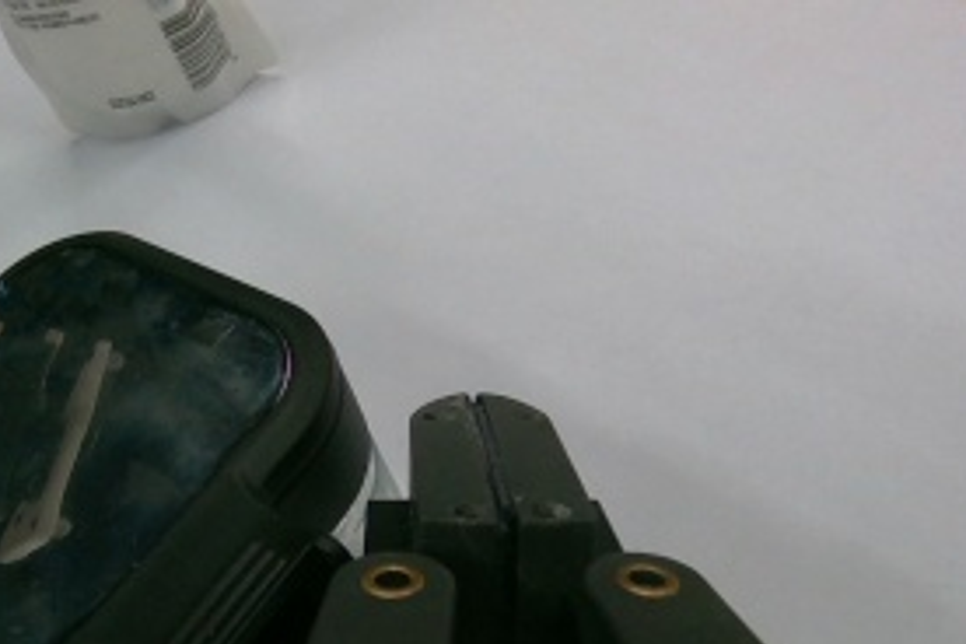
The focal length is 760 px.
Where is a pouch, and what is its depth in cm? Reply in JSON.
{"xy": [138, 54], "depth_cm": 29.0}
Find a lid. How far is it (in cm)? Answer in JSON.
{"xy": [36, 509], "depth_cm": 9.5}
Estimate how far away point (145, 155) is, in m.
0.32
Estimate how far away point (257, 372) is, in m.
0.10
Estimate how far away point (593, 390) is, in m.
0.19
